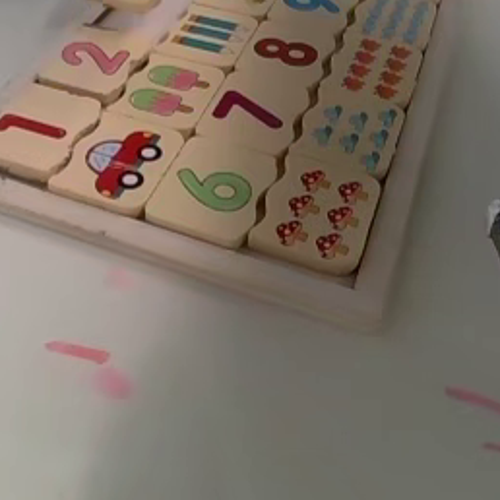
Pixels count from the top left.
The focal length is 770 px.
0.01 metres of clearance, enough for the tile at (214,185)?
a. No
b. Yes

a.

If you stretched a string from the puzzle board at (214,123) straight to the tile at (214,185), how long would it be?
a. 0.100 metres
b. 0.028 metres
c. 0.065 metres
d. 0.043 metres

b.

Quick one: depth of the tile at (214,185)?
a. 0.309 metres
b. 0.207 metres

b.

